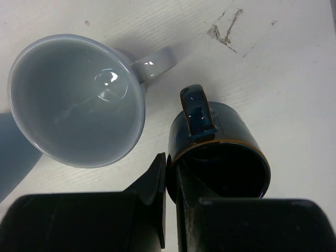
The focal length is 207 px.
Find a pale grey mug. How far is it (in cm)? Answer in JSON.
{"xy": [76, 100], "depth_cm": 17.1}
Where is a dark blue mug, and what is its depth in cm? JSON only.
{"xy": [226, 157], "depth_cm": 17.2}
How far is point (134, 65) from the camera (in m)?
0.126
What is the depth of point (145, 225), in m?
0.053
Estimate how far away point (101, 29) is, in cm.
19.7
